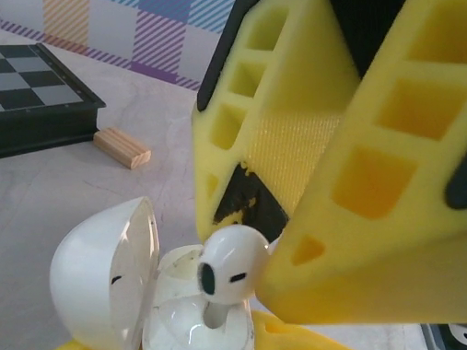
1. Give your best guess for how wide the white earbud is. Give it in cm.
1.1cm
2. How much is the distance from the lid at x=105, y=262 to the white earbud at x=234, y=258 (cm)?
2.2cm
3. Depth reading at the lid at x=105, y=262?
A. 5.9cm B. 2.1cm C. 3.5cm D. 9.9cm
A. 5.9cm
